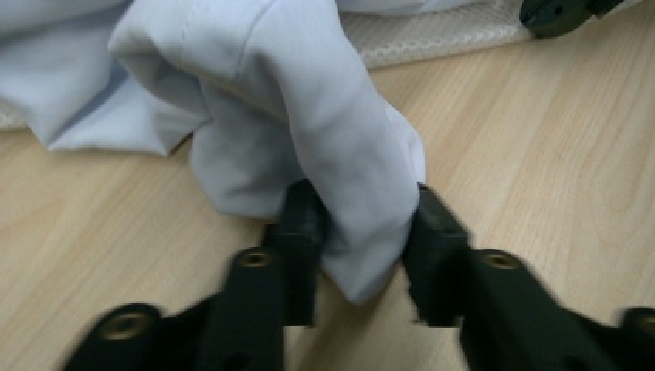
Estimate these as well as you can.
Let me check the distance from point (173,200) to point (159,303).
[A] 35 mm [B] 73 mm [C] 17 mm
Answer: A
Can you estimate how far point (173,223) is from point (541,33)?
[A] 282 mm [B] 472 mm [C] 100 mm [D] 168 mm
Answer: D
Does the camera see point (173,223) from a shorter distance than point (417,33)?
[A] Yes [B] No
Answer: A
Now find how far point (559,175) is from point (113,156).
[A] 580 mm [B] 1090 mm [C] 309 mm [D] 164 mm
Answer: D
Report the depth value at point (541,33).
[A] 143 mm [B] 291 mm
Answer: A
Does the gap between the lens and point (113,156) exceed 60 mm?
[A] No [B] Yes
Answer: B
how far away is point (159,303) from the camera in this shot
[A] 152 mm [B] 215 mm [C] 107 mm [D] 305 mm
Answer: C
